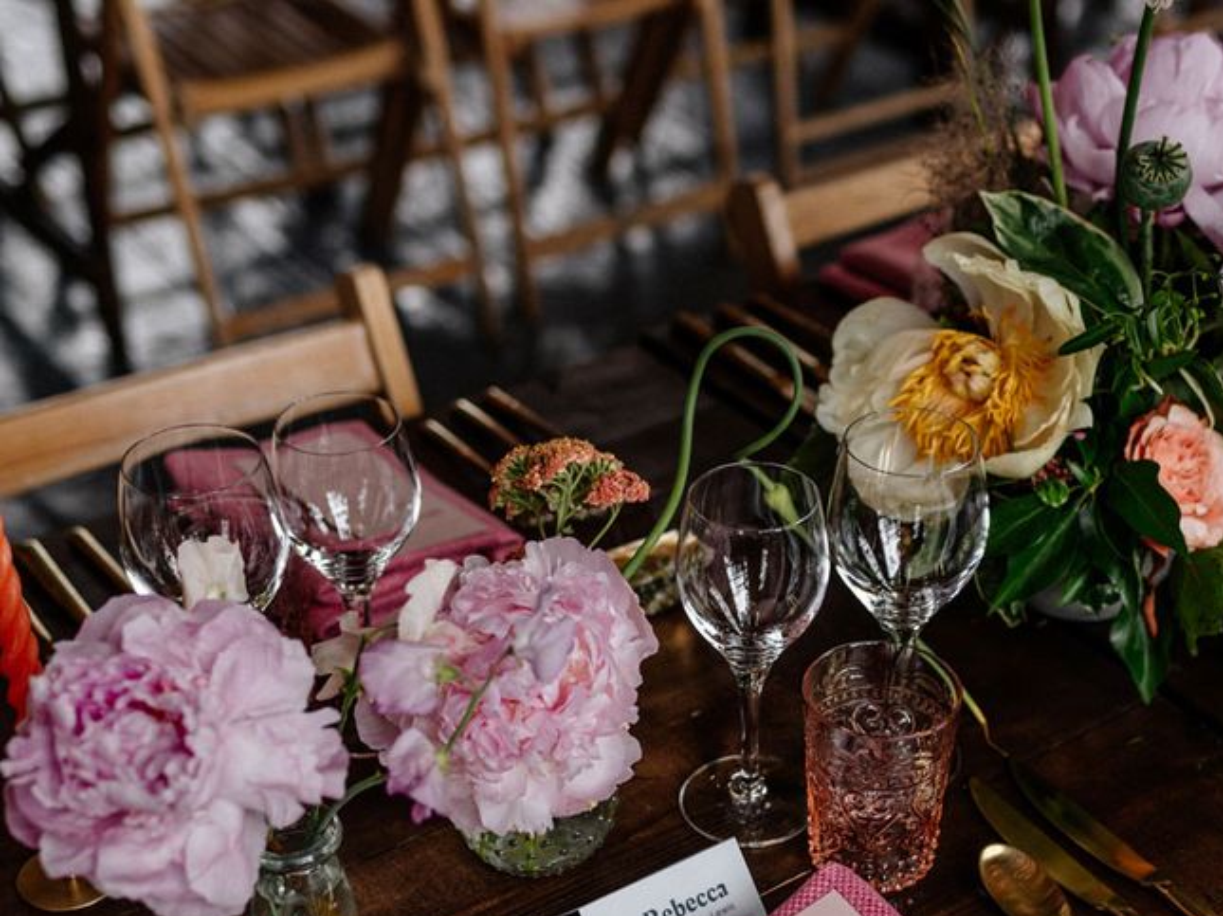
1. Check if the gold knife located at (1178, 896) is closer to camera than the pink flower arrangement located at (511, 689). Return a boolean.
false
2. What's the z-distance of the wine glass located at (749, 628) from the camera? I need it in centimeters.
120.2 cm
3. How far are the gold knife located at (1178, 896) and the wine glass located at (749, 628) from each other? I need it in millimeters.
237 mm
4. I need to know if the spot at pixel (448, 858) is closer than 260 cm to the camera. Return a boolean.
true
